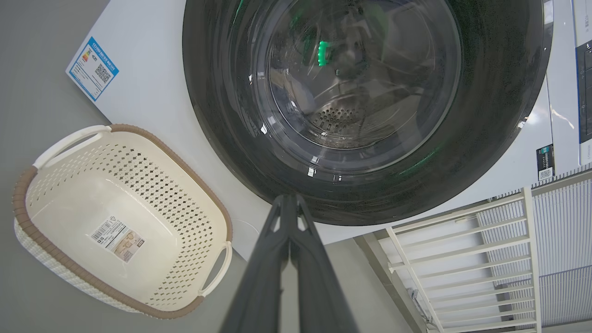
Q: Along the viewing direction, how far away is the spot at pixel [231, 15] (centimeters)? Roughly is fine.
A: It's 29 centimeters away.
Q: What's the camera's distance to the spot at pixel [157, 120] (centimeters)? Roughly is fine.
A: It's 41 centimeters away.
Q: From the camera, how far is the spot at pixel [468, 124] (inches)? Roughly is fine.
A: The spot at pixel [468, 124] sits about 12 inches away.
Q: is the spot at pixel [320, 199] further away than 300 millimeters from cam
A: yep
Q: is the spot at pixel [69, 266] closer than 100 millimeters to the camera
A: nope
